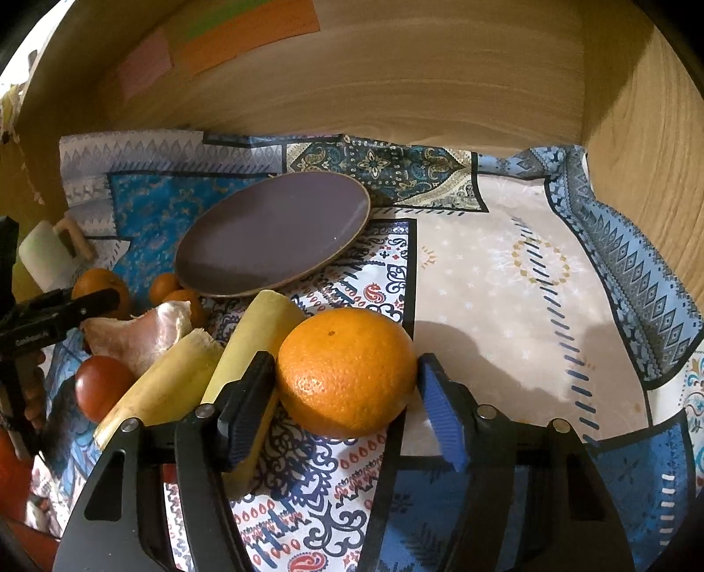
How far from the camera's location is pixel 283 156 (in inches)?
12.67

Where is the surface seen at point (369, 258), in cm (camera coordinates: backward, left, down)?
(-20.5, -1.9, -2.5)

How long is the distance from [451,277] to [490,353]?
0.065 metres

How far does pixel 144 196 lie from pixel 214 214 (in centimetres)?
13.7

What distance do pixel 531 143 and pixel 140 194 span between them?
1.707 feet

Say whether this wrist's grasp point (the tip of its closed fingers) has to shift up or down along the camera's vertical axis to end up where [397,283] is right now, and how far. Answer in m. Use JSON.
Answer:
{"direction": "up", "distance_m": 0.042}

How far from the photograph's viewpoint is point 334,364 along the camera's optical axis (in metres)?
0.093

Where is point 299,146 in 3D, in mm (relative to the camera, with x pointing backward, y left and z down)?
(-313, 58, -187)

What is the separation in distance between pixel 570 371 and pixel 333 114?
352 mm

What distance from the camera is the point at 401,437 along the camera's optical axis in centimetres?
10.9

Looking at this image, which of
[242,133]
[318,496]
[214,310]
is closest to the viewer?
[318,496]

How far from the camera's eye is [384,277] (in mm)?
193

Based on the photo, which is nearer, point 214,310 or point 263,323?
point 263,323

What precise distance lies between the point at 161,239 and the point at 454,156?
1.203ft

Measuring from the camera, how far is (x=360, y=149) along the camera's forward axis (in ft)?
0.972

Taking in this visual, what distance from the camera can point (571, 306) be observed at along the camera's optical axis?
0.142m

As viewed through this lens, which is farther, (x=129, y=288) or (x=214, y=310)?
(x=129, y=288)

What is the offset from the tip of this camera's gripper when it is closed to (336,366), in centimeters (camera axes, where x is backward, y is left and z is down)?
(3.6, 0.4, -1.0)

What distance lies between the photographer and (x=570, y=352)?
11.9cm

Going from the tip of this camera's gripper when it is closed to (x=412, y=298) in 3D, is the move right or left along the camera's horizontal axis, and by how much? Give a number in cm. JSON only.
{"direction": "right", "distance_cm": 4.4}

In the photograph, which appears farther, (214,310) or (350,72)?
(350,72)

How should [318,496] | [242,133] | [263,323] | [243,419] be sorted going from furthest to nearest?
1. [242,133]
2. [263,323]
3. [318,496]
4. [243,419]

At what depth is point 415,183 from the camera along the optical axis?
29.6 cm

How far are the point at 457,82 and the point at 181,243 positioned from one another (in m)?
0.351

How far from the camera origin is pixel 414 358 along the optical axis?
0.104 m

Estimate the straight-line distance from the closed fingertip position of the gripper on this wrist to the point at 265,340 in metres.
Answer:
0.042

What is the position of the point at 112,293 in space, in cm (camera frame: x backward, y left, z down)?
(-16.5, 19.4, 0.2)
